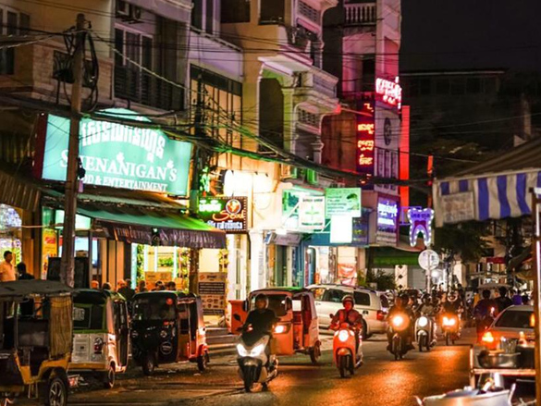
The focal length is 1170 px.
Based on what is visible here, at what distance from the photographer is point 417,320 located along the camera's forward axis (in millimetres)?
33604

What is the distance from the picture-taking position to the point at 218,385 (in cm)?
2260

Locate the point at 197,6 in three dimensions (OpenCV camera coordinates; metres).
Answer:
(-2.47, -6.64, 39.91)

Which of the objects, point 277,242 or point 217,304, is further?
point 277,242

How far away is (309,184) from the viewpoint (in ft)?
158

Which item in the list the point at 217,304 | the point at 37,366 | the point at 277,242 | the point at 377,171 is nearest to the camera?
the point at 37,366

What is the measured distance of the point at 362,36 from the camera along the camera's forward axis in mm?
60748

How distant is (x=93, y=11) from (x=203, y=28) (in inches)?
370

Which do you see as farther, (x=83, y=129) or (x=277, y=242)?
(x=277, y=242)

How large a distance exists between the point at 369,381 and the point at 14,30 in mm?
12891

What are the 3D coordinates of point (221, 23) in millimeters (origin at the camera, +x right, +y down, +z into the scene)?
(-1784, -6536, 42896)

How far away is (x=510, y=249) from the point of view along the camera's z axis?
219 feet

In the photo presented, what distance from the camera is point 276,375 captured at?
2175 centimetres

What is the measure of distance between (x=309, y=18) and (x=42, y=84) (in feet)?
81.0

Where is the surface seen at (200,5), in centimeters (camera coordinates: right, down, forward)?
(-239, -674, 4010)

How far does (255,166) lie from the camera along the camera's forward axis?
43318 mm

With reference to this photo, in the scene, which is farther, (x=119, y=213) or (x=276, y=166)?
(x=276, y=166)

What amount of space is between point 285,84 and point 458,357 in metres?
18.0

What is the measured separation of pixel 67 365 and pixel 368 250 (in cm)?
4795

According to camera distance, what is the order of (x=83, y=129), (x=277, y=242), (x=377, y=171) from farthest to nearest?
(x=377, y=171), (x=277, y=242), (x=83, y=129)

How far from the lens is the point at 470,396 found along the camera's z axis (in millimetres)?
10199

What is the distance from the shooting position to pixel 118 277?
35.1m

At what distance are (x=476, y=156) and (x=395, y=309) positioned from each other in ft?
157
